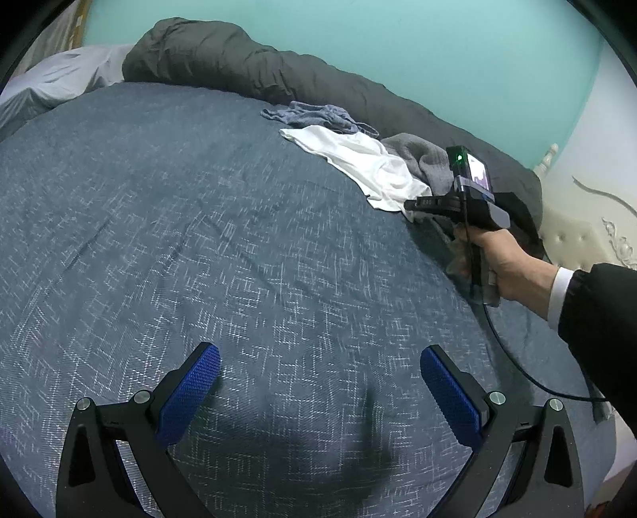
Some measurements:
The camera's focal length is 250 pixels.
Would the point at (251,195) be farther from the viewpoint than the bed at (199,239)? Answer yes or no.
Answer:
Yes
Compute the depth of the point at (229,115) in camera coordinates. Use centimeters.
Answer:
Roughly 43.4 centimeters.
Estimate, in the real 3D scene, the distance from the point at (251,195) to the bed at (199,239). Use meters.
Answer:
The distance is about 0.098 meters.
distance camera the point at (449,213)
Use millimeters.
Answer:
Roughly 295 millimeters.
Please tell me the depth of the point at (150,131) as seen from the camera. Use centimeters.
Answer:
I'd say 28.7 centimeters.
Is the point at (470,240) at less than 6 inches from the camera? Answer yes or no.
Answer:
No
